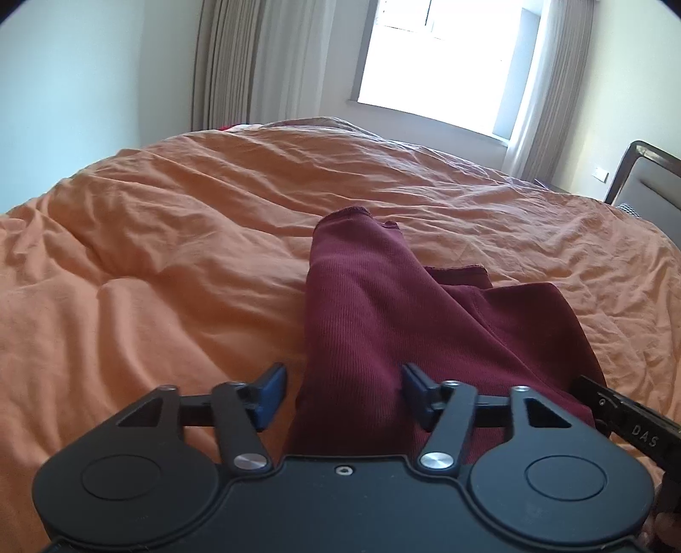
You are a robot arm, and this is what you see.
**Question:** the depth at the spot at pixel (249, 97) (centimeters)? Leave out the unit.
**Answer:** 227.1

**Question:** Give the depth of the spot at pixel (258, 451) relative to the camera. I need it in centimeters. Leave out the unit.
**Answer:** 6.5

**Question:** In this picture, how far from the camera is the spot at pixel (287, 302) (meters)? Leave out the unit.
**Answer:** 0.263

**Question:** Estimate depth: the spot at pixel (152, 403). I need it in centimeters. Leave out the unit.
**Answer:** 8.2

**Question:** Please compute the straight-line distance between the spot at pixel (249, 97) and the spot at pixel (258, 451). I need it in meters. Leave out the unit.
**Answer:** 2.900

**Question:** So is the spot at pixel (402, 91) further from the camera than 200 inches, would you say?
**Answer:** No

